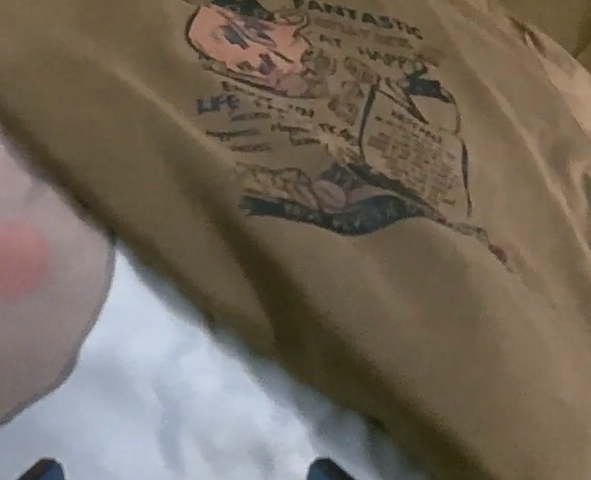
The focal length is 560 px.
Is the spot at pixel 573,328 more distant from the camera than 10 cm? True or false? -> True
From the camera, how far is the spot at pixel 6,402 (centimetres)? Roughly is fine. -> 18
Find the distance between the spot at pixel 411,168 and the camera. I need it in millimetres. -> 342
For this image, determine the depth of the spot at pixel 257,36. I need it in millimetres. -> 350
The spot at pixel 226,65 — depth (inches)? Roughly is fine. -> 13
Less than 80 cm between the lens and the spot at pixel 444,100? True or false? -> True
